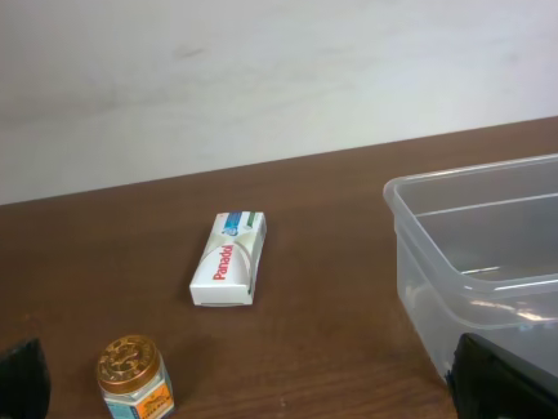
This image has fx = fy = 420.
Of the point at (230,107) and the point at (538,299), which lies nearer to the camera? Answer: The point at (538,299)
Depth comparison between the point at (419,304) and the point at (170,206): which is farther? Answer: The point at (170,206)
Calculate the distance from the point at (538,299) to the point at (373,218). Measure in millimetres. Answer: 246 mm
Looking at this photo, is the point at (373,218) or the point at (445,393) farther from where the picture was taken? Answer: The point at (373,218)
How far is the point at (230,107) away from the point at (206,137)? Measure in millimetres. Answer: 54 mm
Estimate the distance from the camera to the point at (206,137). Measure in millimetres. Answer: 595 mm
